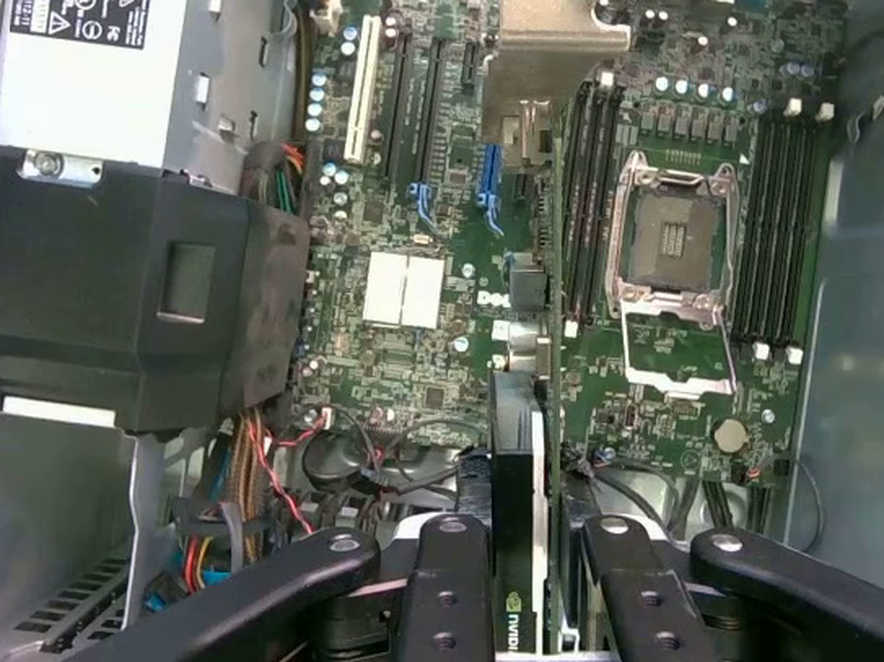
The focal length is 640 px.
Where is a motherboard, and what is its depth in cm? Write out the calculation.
Position in the image: (684, 187)
Endpoints: (308, 180), (816, 239)
Size in pixels = sqrt((816 - 308)^2 + (239 - 180)^2) = 511 px
Actual size ≈ 30.9 cm
Depth = focal length * actual size / size in pixels = 640 * 30.9 / 511 = 38.7 cm
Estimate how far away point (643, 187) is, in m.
0.39
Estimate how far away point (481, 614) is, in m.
0.08
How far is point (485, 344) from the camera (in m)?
0.39
